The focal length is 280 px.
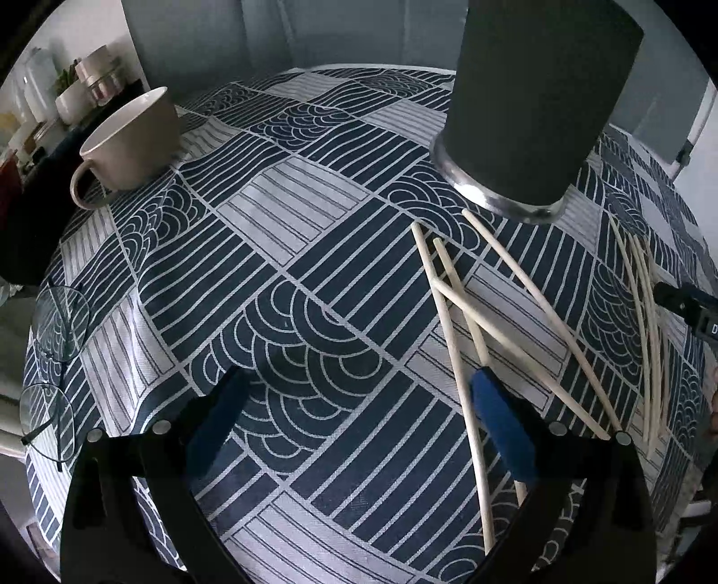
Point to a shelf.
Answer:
[82, 129]

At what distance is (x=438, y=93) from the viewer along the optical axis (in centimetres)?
25.0

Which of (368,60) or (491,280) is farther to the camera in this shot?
(368,60)

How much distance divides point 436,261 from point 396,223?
0.107 ft

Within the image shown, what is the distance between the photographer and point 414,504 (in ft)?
0.30

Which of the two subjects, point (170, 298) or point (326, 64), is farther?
point (326, 64)

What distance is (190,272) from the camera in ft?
0.47

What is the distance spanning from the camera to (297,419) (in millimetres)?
109

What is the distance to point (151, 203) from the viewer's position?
0.17 m

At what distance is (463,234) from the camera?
15.2 cm

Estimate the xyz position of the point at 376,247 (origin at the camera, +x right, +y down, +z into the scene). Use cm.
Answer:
(1.1, -2.5, 14.8)

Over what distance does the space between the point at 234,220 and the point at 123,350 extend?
4.27 inches

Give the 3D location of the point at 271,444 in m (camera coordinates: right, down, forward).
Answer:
(-0.037, 0.066, 0.103)

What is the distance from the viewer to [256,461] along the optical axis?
9.9 centimetres

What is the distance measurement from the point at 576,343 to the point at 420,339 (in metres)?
0.10

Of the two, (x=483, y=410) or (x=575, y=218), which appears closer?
(x=483, y=410)

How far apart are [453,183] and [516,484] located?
0.18m

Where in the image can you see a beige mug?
(130,144)

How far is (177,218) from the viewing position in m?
0.16
